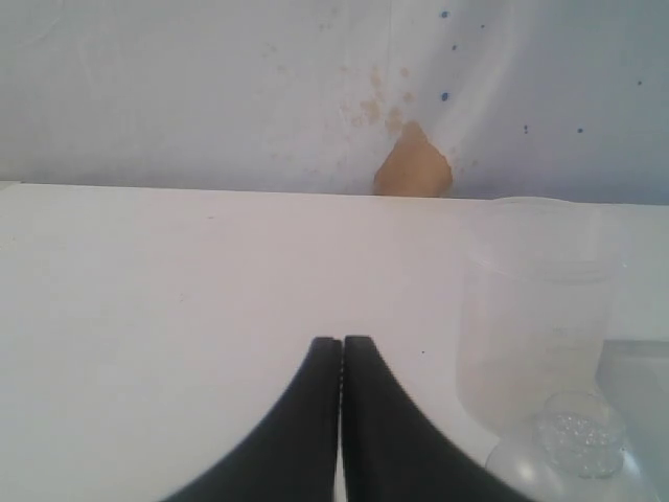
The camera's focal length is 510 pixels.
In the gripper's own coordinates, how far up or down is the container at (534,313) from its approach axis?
down by 79 mm
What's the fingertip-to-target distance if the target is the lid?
about 216 mm
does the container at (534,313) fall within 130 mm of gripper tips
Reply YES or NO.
NO
